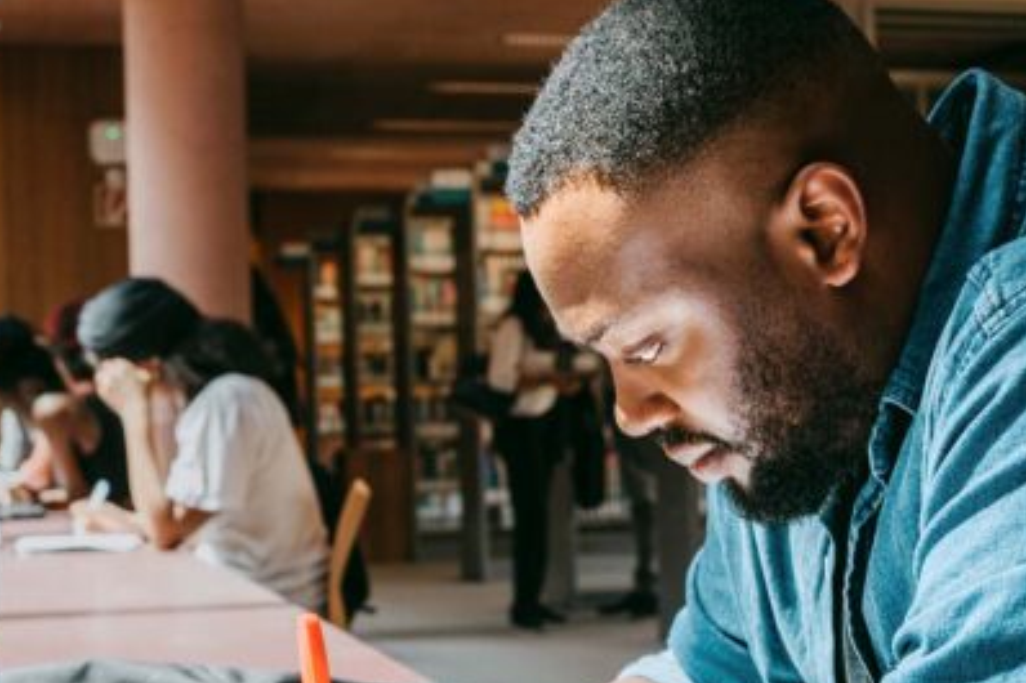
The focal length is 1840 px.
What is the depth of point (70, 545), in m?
4.012
